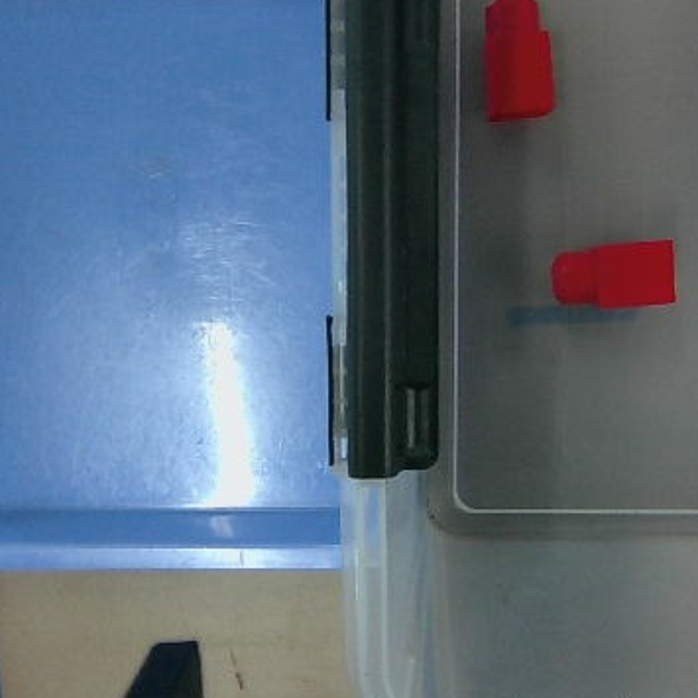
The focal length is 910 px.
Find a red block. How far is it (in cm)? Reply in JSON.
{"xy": [610, 276], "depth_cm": 44.3}
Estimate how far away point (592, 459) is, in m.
0.49
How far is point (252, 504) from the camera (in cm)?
49.3
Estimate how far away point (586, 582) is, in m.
0.45
